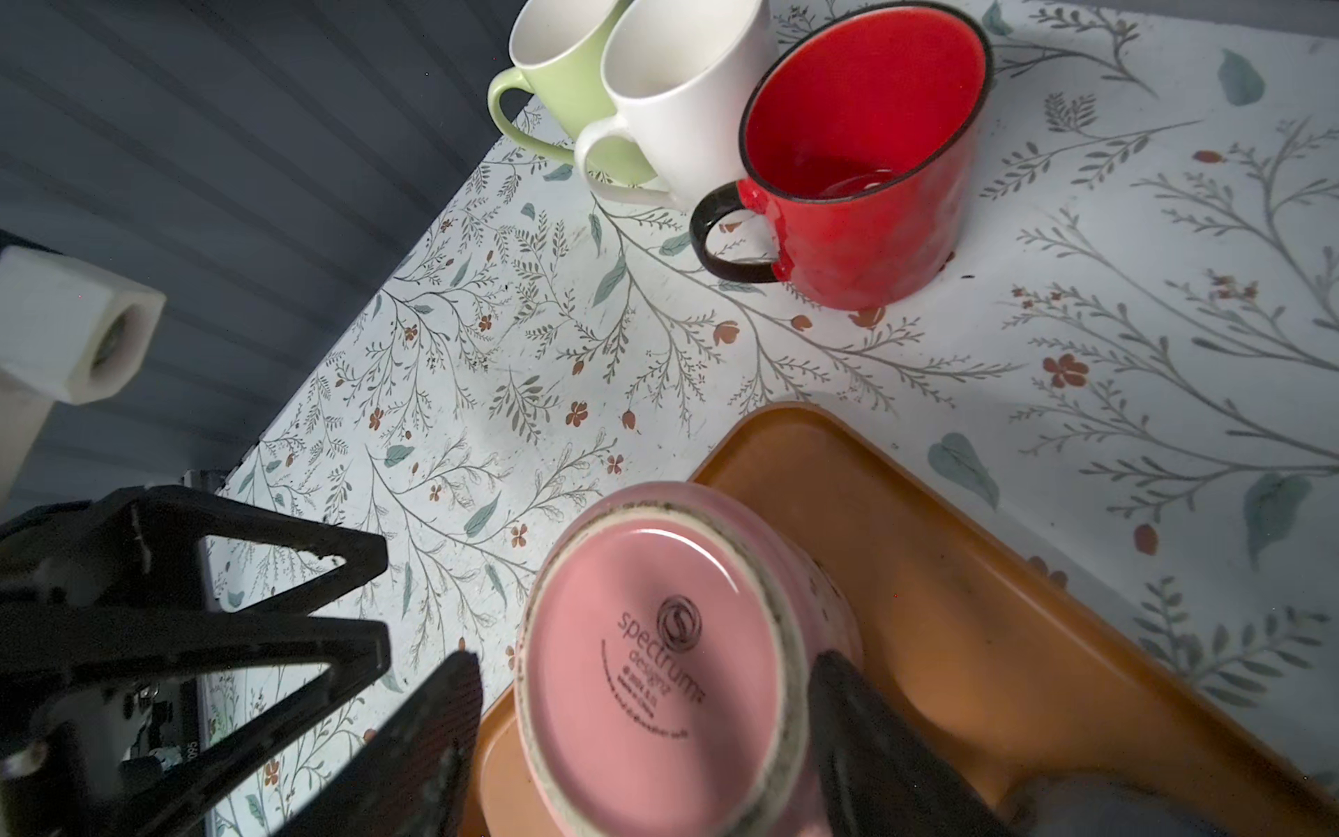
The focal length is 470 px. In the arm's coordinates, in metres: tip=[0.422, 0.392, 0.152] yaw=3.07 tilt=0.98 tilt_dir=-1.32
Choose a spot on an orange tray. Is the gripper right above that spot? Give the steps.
Orange tray: pixel (1020, 684)
Going straight down, the gripper lands at: (679, 669)
Gap right in the picture ≈ 0.087 m
Gap up in the picture ≈ -0.008 m
Picture right, in the arm's axes = (cos(yaw), sin(yaw)) = (cos(3.07), sin(3.07)) = (-0.997, 0.072)
Picture up, in the arm's axes = (-sin(yaw), cos(yaw)) = (-0.072, -0.997)
Move = gap right · picture right + gap up · picture up = 0.087 · (-0.997, 0.072) + (-0.008) · (-0.072, -0.997) = (-0.086, 0.014) m
New position = tip + move = (0.422, 0.392) + (-0.086, 0.014) = (0.336, 0.406) m
Length of the move = √((-0.086)² + 0.014²) = 0.087 m
Lined up (within 0.02 m)? 0.087 ≥ 0.02, so no
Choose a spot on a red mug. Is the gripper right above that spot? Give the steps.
Red mug: pixel (858, 126)
Going straight down, the gripper lands at: (679, 669)
Gap right in the picture ≈ 0.077 m
Gap up in the picture ≈ 0.214 m
Picture right, in the arm's axes = (cos(yaw), sin(yaw)) = (cos(3.07), sin(3.07)) = (-0.997, 0.072)
Picture up, in the arm's axes = (-sin(yaw), cos(yaw)) = (-0.072, -0.997)
Move = gap right · picture right + gap up · picture up = 0.077 · (-0.997, 0.072) + 0.214 · (-0.072, -0.997) = (-0.092, -0.208) m
New position = tip + move = (0.422, 0.392) + (-0.092, -0.208) = (0.330, 0.184) m
Length of the move = √((-0.092)² + (-0.208)²) = 0.227 m
Lined up (within 0.02 m)? 0.227 ≥ 0.02, so no
